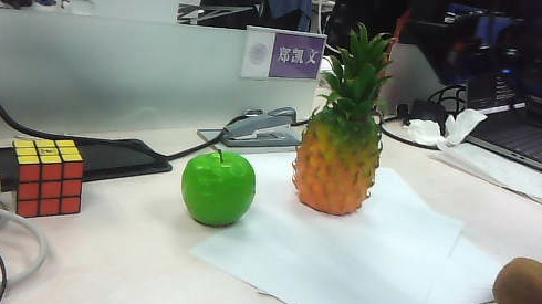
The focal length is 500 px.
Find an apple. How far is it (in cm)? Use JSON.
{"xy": [218, 180], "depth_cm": 50.6}
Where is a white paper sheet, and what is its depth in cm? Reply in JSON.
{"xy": [361, 271], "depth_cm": 50.1}
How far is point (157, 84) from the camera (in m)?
0.758
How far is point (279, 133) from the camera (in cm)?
81.3
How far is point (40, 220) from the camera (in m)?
0.482
